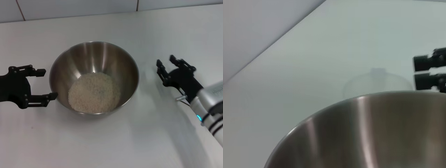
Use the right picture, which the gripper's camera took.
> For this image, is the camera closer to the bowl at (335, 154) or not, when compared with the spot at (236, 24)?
yes
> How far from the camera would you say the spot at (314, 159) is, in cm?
37.4 centimeters
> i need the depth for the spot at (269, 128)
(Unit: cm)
50.5 centimeters
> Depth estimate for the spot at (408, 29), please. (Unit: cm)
72.3 centimeters
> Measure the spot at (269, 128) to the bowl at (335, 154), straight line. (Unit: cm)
14.2 centimeters
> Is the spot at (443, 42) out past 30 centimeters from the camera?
yes
